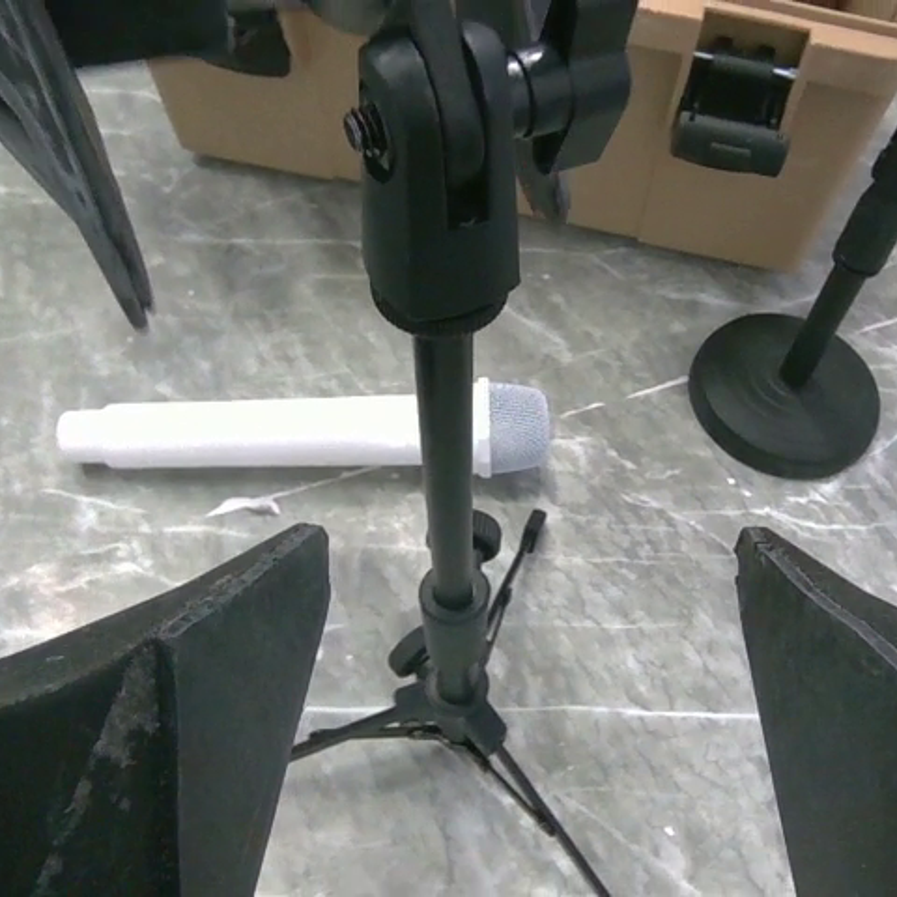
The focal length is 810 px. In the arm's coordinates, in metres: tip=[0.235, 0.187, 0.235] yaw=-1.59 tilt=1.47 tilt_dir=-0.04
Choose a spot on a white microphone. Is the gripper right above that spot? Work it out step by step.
White microphone: pixel (355, 430)
Spot straight below the gripper: (485, 797)
Offset right in the image ≈ -0.072 m
Offset up in the image ≈ 0.159 m
Image right, in the arm's axes = (cos(yaw), sin(yaw)) = (cos(-1.59), sin(-1.59)) = (-0.019, -1.000)
Image up, in the arm's axes = (-sin(yaw), cos(yaw)) = (1.000, -0.019)
Move = offset right * image right + offset up * image up = -0.072 * (-0.019, -1.000) + 0.159 * (1.000, -0.019) = (0.160, 0.069) m
New position = tip + move = (0.235, 0.187) + (0.160, 0.069) = (0.395, 0.256) m
Length of the move = sqrt(0.160^2 + 0.069^2) = 0.174 m
Lined up (within 0.02 m)? 0.174 >= 0.02, so no
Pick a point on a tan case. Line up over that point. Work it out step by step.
Tan case: pixel (862, 51)
Spot straight below the gripper: (485, 797)
Offset right in the image ≈ 0.150 m
Offset up in the image ≈ 0.286 m
Image right, in the arm's axes = (cos(yaw), sin(yaw)) = (cos(-1.59), sin(-1.59)) = (-0.019, -1.000)
Image up, in the arm's axes = (-sin(yaw), cos(yaw)) = (1.000, -0.019)
Move = offset right * image right + offset up * image up = 0.150 * (-0.019, -1.000) + 0.286 * (1.000, -0.019) = (0.283, -0.155) m
New position = tip + move = (0.235, 0.187) + (0.283, -0.155) = (0.518, 0.032) m
Length of the move = sqrt(0.283^2 + (-0.155)^2) = 0.323 m
Lined up before moving (within 0.02 m)? 0.323 >= 0.02, so no
